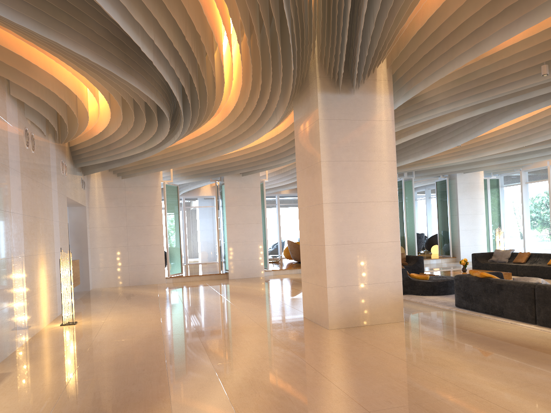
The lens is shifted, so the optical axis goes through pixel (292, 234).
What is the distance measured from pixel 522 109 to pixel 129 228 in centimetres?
1193

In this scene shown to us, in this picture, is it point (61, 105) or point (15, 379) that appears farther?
point (61, 105)

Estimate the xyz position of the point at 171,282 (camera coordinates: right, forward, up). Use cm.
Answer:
(-405, 1603, -161)

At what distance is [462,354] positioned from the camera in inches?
211

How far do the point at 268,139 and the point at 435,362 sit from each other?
843cm

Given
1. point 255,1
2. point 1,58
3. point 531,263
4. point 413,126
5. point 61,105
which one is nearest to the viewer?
point 255,1

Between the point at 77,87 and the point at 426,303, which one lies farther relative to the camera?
the point at 426,303

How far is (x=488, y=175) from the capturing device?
815 inches

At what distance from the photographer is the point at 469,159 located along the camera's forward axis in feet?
51.1

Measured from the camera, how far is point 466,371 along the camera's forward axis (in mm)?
4736

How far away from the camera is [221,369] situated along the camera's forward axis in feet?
17.2

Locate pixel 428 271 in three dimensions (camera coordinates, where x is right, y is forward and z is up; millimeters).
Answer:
(4434, 15554, -1215)

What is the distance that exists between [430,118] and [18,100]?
280 inches

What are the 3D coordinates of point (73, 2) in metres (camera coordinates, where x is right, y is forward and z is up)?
(-2.18, 4.75, 2.31)

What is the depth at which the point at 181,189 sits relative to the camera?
20828 millimetres

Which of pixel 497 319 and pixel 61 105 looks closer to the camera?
pixel 497 319

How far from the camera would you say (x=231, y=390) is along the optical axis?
4.51 meters

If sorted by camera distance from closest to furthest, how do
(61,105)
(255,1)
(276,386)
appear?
(276,386), (255,1), (61,105)

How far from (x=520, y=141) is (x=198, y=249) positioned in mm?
15580

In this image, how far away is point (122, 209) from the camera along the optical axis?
15.6 meters

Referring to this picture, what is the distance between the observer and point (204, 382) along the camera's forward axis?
480 centimetres

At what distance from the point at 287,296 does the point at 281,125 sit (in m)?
4.09

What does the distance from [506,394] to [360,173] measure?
13.1 ft
